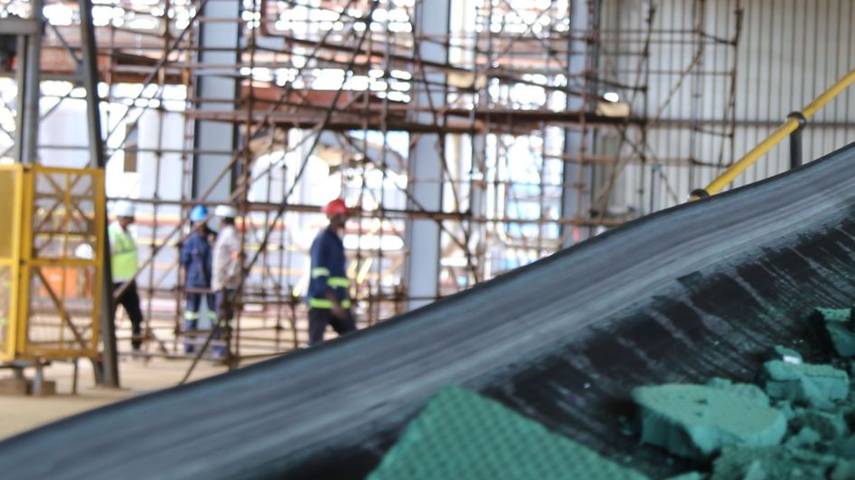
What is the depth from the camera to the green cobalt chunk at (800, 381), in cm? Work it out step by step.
Edges: (761, 369), (850, 391)
True size parallel to the image plane ≈ 14.6 cm
Size in the image = √((850 - 761)² + (391 - 369)²) = 92 px
Focal length ≈ 1680 px
Distance = focal length · true size / size in the image = 1680 · 14.6 / 92 = 266.6 cm
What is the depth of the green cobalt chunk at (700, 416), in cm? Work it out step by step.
Edges: (641, 422), (787, 422)
True size parallel to the image plane ≈ 20.9 cm
Size in the image = 787 - 641 = 146 px
Distance = focal length · true size / size in the image = 1680 · 20.9 / 146 = 240.5 cm
